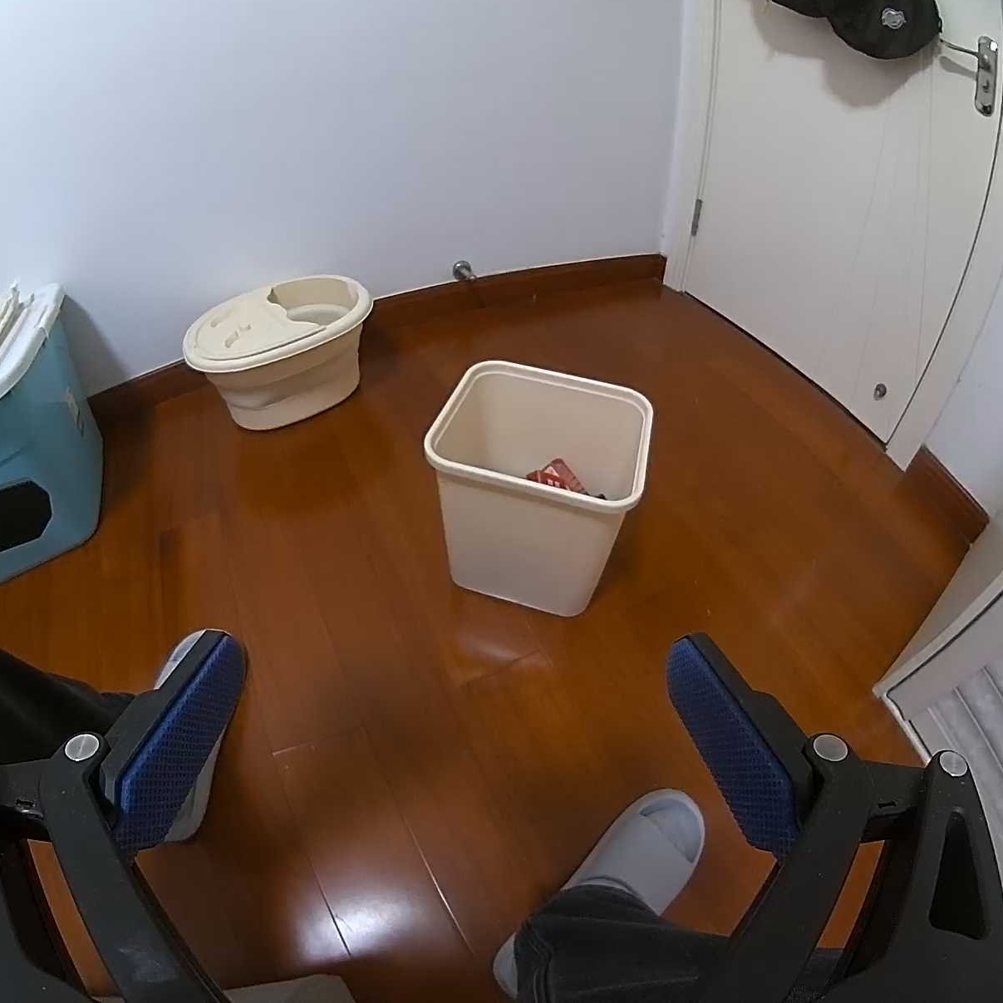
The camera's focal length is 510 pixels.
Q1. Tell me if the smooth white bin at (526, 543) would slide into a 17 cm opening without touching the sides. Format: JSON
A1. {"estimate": false}

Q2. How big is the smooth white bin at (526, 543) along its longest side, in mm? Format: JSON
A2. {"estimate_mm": 308}

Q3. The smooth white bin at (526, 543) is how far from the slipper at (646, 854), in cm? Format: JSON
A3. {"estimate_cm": 38.5}

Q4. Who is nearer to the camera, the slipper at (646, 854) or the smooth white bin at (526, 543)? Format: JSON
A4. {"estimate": "slipper"}

